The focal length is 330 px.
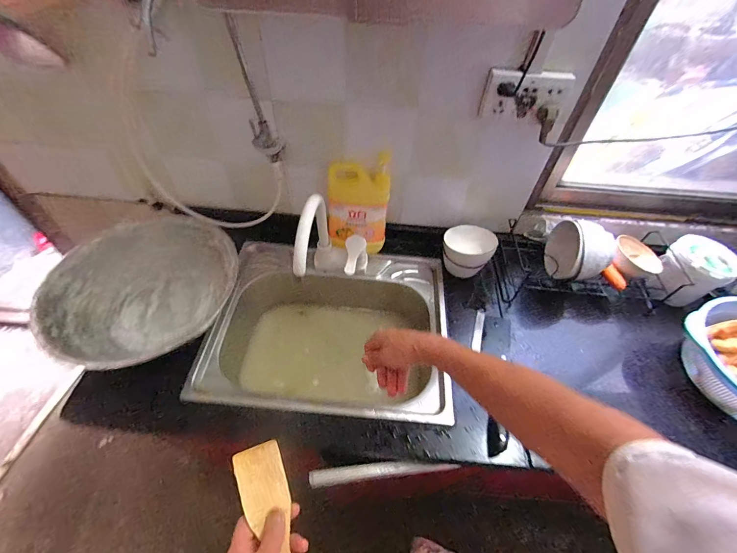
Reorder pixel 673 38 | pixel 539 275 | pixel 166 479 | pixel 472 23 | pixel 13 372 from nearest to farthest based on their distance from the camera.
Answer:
pixel 472 23
pixel 539 275
pixel 166 479
pixel 13 372
pixel 673 38

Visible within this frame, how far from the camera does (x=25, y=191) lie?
0.90m

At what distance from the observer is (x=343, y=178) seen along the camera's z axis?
2.509 feet

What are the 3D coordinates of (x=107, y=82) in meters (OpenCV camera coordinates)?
(-0.512, -0.380, 0.656)

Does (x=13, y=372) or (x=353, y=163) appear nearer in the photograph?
(x=353, y=163)

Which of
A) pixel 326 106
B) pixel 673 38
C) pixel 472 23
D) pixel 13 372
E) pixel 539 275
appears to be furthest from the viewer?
pixel 673 38

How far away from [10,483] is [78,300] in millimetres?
940

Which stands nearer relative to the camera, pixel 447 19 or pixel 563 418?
pixel 563 418

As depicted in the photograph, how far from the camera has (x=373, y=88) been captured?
658mm

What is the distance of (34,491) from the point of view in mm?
1125

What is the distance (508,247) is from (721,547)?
67.3 cm

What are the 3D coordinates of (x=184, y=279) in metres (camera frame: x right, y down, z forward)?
(-0.436, 0.006, 0.791)

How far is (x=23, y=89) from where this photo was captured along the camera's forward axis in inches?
26.65

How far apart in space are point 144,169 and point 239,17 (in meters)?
0.41

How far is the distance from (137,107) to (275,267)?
44.2 cm

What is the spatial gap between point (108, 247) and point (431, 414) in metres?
0.78

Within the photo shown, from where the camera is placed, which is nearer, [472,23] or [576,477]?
[576,477]

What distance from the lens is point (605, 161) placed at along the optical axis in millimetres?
1015

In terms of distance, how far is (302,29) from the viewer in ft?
1.96

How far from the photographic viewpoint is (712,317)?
0.71 m

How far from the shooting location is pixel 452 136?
689 millimetres

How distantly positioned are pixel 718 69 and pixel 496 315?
186.7 cm

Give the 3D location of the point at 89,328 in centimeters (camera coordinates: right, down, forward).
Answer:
(-58.6, 10.9, 70.3)
